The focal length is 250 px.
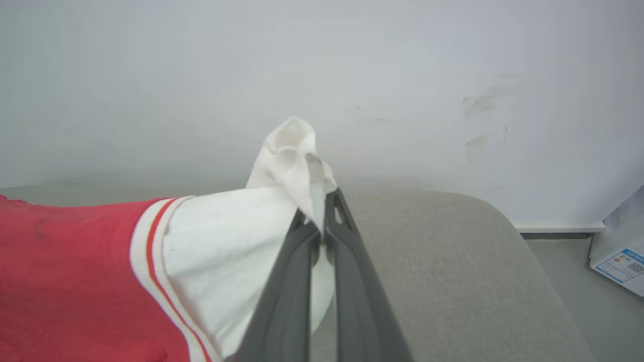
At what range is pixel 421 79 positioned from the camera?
43.2cm

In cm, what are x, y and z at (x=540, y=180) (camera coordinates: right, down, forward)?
(53.1, 0.4, 57.3)

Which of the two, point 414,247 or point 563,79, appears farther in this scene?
point 563,79

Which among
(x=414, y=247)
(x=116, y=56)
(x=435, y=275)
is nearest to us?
(x=435, y=275)

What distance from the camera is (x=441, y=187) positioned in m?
0.595

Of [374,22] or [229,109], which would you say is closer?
[374,22]

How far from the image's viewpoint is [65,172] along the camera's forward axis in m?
0.598

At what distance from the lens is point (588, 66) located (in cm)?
40.2

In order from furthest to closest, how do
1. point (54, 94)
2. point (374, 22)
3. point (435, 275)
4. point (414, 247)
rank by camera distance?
point (54, 94) > point (374, 22) > point (414, 247) > point (435, 275)

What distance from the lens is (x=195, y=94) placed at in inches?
18.12

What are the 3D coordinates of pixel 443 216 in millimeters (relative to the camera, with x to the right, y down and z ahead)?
(195, 62, 389)

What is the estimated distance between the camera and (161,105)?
1.561 feet

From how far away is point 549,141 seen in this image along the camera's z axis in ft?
1.654

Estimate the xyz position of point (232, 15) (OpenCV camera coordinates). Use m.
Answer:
(-0.138, -0.256, 0.376)

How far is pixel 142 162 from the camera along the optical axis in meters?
0.570

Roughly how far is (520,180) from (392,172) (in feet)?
1.032

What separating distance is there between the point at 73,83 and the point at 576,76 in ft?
3.093

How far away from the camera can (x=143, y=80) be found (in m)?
0.444

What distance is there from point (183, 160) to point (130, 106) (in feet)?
0.483

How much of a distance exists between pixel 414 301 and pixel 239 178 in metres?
0.462

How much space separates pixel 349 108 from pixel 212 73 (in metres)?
0.258

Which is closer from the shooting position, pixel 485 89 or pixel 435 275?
pixel 435 275

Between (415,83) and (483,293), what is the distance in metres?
0.346
